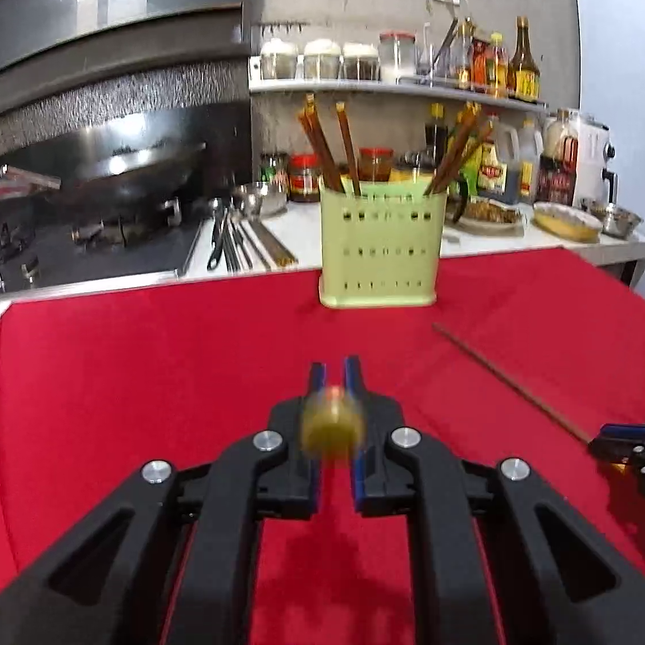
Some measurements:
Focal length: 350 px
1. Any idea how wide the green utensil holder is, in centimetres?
Approximately 13.0 cm.
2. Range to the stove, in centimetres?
The stove sits about 55.0 cm away.
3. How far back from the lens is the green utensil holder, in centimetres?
That's 36.7 cm.
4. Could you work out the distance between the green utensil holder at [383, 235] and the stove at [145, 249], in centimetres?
approx 41.9 cm
